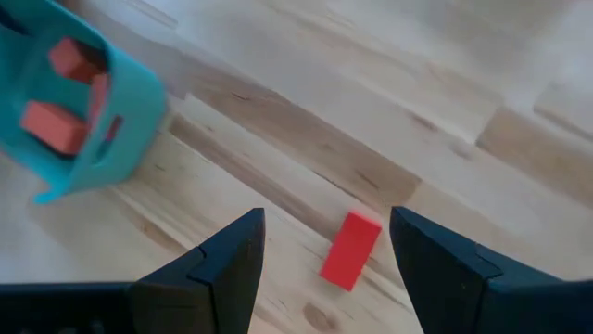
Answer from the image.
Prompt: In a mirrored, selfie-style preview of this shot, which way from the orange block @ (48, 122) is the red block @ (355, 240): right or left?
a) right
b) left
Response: b)

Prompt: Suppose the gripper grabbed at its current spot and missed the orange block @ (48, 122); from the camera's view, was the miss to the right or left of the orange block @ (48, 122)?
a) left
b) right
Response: b)

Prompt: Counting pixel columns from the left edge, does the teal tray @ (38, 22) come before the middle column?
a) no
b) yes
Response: b)

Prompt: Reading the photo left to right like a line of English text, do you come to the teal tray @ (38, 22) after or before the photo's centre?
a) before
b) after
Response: a)

